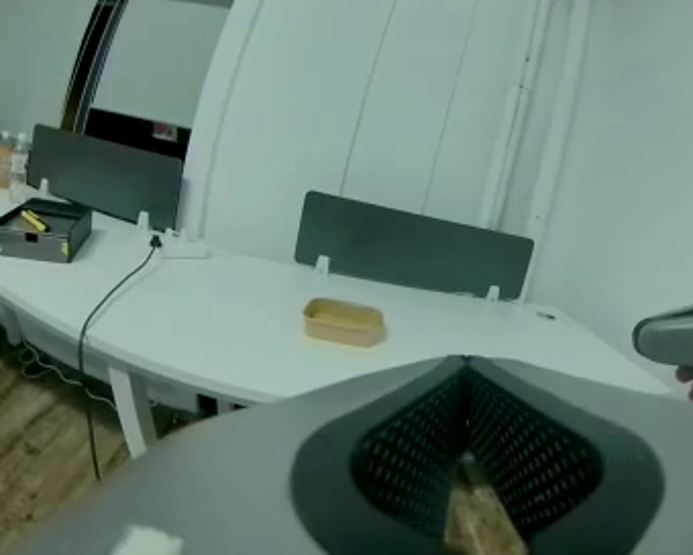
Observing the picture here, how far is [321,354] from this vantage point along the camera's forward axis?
63.8 centimetres

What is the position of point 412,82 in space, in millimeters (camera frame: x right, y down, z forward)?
(198, -690, 943)

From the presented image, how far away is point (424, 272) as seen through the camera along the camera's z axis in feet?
3.374

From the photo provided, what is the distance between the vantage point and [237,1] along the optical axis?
880 mm

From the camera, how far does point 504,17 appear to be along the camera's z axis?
0.814 metres

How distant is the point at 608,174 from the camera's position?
81.0 cm

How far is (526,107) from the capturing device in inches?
34.19

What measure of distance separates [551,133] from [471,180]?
1.237ft

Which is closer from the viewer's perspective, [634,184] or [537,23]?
[634,184]

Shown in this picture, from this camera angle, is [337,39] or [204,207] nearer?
[337,39]

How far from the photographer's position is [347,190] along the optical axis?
1084mm

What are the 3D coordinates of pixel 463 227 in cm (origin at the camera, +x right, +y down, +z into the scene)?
(38.1, -15.9, 96.1)

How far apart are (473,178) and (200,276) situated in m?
0.943

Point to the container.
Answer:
(343, 325)

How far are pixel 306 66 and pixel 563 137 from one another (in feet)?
3.287

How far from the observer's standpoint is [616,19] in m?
0.691

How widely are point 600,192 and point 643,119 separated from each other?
12.96 inches
